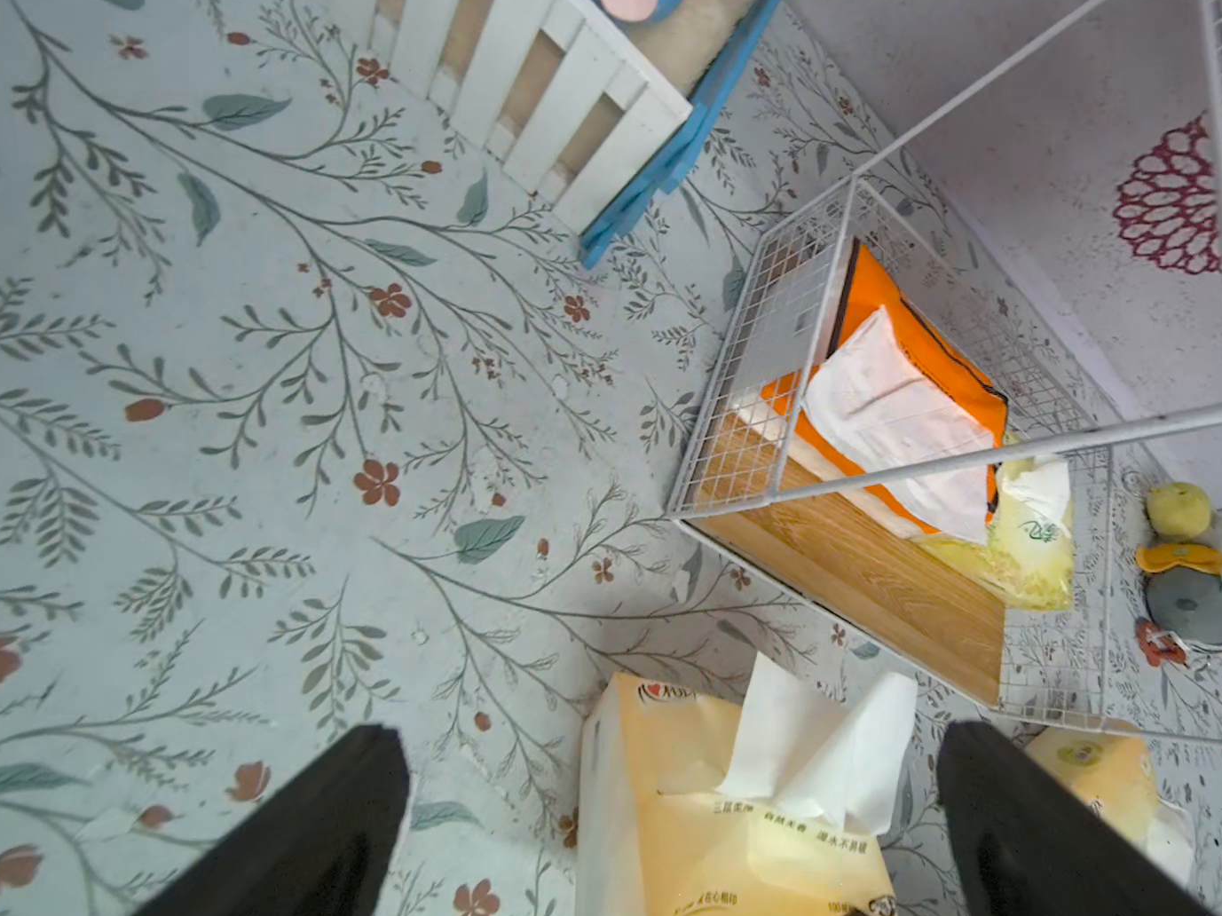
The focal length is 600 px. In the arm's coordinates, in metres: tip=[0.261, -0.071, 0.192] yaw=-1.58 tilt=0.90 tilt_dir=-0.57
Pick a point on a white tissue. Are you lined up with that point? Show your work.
White tissue: at (814, 761)
Where the gripper would land if lowered straight down: (436, 653)
Offset right in the picture ≈ 0.113 m
Offset up in the picture ≈ -0.034 m
Picture right, in the arm's axes = (cos(yaw), sin(yaw)) = (cos(-1.58), sin(-1.58)) = (-0.009, -1.000)
Picture up, in the arm's axes = (-sin(yaw), cos(yaw)) = (1.000, -0.009)
Move = offset right * picture right + offset up * picture up = 0.113 * (-0.009, -1.000) + (-0.034) * (1.000, -0.009) = (-0.035, -0.113) m
Goal = tip + move = (0.261, -0.071) + (-0.035, -0.113) = (0.226, -0.184) m
Distance to move = sqrt((-0.035)^2 + (-0.113)^2) = 0.118 m
Lined up (within 0.02 m)? 0.118 >= 0.02, so no
